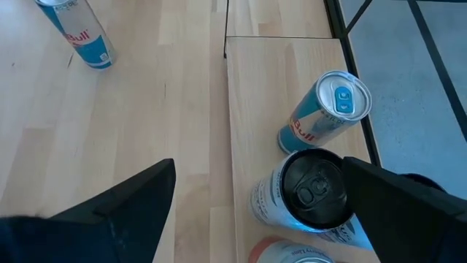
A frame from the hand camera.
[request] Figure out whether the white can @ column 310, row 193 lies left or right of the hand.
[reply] Looks like right.
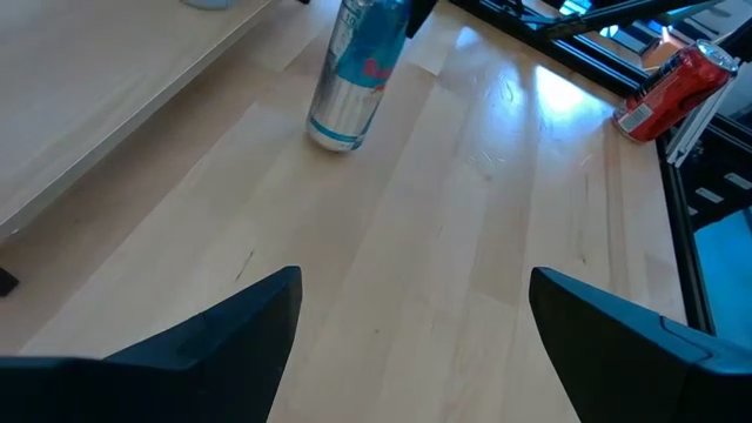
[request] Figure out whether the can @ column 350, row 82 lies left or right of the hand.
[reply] Looks like left.
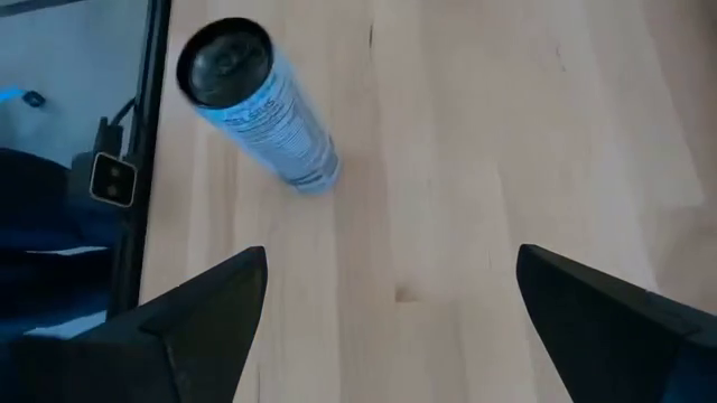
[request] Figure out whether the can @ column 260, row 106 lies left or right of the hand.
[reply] Looks like left.
